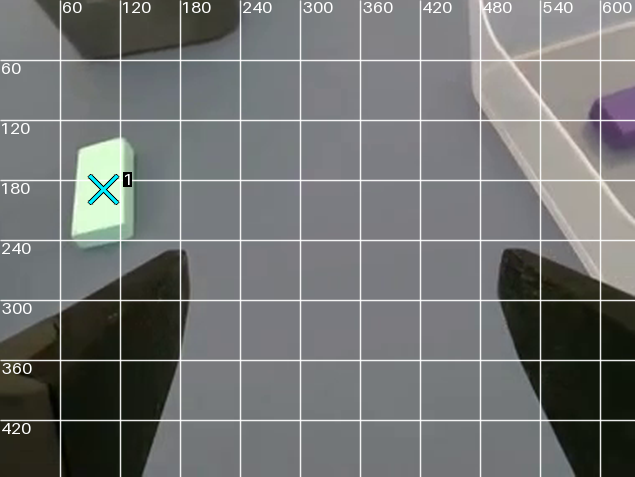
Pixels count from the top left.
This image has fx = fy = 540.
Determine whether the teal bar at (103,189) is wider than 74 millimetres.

No.

